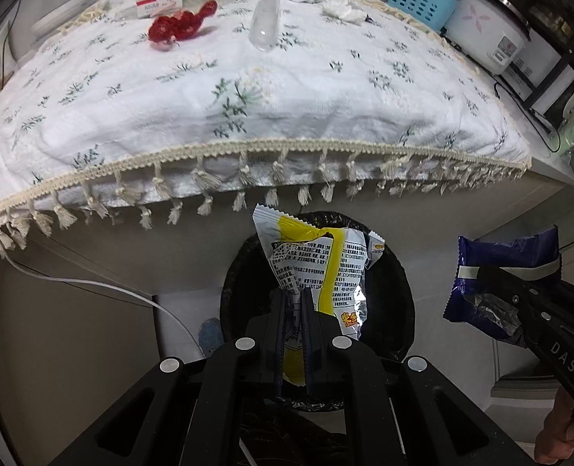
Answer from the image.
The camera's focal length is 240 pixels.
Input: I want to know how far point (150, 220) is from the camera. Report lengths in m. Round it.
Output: 0.21 m
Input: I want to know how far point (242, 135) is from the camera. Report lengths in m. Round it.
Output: 0.15 m
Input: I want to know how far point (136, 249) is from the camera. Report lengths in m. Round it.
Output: 0.34 m
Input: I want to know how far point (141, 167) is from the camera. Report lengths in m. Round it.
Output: 0.14 m
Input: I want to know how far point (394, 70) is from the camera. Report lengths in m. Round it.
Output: 0.19 m
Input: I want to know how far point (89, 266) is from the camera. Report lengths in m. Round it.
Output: 0.37 m
